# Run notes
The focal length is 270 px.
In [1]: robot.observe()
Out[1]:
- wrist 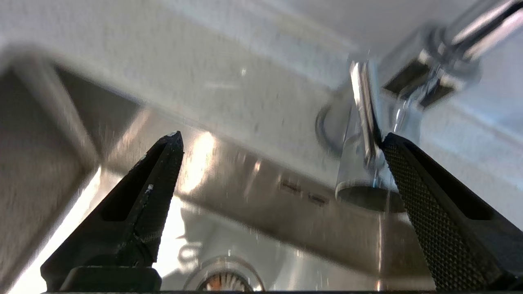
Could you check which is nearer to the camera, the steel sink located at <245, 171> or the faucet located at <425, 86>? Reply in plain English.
Of the steel sink located at <245, 171> and the faucet located at <425, 86>, nearest the camera position is the faucet.
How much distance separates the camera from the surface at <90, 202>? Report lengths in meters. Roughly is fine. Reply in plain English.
The range from the camera to the surface at <90, 202> is 0.35 metres.
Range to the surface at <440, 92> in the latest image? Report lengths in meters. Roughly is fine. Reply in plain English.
The distance from the camera to the surface at <440, 92> in the latest image comes out to 0.15 metres.
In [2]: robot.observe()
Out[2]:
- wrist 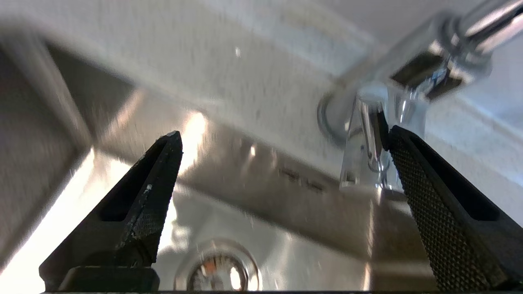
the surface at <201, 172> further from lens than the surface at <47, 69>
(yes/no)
yes
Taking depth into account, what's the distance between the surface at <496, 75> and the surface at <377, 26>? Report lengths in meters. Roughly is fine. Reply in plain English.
The actual distance between the surface at <496, 75> and the surface at <377, 26> is close to 0.12 metres.
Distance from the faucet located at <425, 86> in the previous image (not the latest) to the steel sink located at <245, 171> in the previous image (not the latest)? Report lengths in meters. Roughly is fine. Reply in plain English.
The distance from the steel sink located at <245, 171> in the previous image (not the latest) to the faucet located at <425, 86> in the previous image (not the latest) is 0.15 metres.
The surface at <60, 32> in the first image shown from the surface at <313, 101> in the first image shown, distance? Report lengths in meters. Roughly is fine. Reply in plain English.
From the surface at <60, 32> in the first image shown to the surface at <313, 101> in the first image shown it is 0.21 metres.
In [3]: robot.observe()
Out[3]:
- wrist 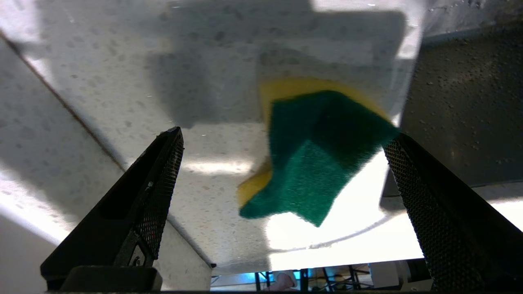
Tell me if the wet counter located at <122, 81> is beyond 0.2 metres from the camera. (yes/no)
no
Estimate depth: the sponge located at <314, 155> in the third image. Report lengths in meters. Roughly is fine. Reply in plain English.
The distance from the camera to the sponge located at <314, 155> in the third image is 0.13 metres.
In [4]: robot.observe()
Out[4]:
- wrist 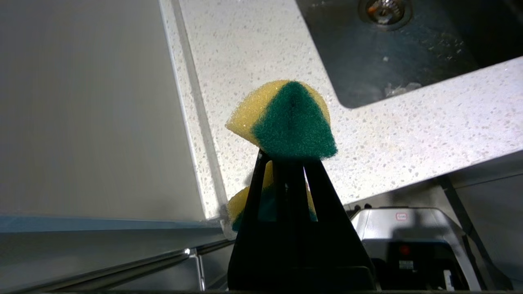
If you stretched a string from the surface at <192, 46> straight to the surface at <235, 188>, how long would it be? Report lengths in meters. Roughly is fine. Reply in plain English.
The 3D distance between the surface at <192, 46> and the surface at <235, 188> comes to 0.20 metres.
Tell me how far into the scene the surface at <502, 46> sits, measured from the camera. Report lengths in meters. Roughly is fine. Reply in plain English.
The distance from the camera to the surface at <502, 46> is 0.52 metres.
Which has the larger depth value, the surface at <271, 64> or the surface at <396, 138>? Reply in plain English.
For the surface at <271, 64> versus the surface at <396, 138>, the deeper object is the surface at <271, 64>.
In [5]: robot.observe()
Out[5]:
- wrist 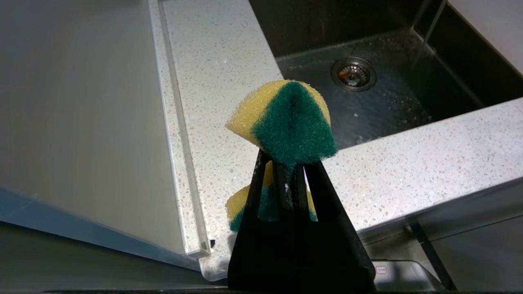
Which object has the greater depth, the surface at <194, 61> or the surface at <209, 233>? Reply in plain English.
Between the surface at <194, 61> and the surface at <209, 233>, the more distant from the lens is the surface at <194, 61>.
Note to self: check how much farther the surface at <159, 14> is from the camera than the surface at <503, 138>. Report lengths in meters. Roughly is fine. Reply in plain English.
The distance from the camera to the surface at <159, 14> minus the distance to the surface at <503, 138> comes out to 0.14 metres.
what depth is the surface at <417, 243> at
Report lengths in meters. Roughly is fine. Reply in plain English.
The surface at <417, 243> lies at roughly 1.01 metres from the camera.
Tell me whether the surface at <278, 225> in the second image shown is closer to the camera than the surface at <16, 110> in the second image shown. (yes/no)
no
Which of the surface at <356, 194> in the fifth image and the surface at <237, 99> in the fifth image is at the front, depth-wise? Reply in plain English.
When the surface at <356, 194> in the fifth image and the surface at <237, 99> in the fifth image are compared by distance to the camera, the closer is the surface at <356, 194> in the fifth image.
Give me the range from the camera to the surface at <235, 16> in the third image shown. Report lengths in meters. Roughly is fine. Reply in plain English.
The distance from the camera to the surface at <235, 16> in the third image shown is 0.10 metres.
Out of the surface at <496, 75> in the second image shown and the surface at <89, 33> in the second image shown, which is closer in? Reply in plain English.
Of the surface at <496, 75> in the second image shown and the surface at <89, 33> in the second image shown, the lower depth value goes to the surface at <89, 33> in the second image shown.
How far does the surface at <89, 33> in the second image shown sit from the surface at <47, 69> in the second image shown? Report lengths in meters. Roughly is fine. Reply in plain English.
As the crow flies, the surface at <47, 69> in the second image shown to the surface at <89, 33> in the second image shown is 0.06 metres.
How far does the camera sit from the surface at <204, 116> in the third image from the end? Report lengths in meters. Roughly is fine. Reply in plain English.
The surface at <204, 116> in the third image from the end lies at roughly 0.13 metres from the camera.
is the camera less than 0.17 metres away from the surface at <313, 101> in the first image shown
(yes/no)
no
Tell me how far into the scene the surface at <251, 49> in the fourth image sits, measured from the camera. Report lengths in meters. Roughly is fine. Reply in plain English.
From where the picture was taken, the surface at <251, 49> in the fourth image is about 0.34 metres away.
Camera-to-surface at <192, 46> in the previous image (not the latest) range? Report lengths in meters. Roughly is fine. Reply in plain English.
The surface at <192, 46> in the previous image (not the latest) sits 0.35 metres from the camera.
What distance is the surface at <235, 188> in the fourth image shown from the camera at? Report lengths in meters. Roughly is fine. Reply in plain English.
The distance from the camera to the surface at <235, 188> in the fourth image shown is 0.29 metres.
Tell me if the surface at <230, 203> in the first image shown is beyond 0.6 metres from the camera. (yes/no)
no
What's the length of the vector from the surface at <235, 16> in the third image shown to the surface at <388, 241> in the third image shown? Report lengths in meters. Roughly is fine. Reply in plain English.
The surface at <235, 16> in the third image shown and the surface at <388, 241> in the third image shown sit about 0.22 metres from each other.
